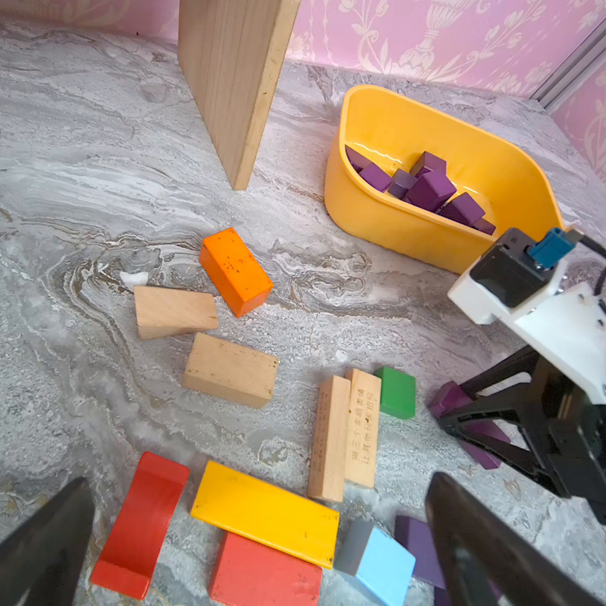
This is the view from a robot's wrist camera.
> If motion from the red block near [125, 566]'s position to the orange block near [243, 283]'s position continued one more equal step, would it end up to the right or left of the orange block near [243, 283]?
right
> With a dark bar growing down from the image's top, would the red block near [125, 566] stay uncovered longer than the orange block near [243, 283]?
yes
> Which direction word would mislead someone about where the orange block near [243, 283] is relative to the red block near [125, 566], left or right?
left
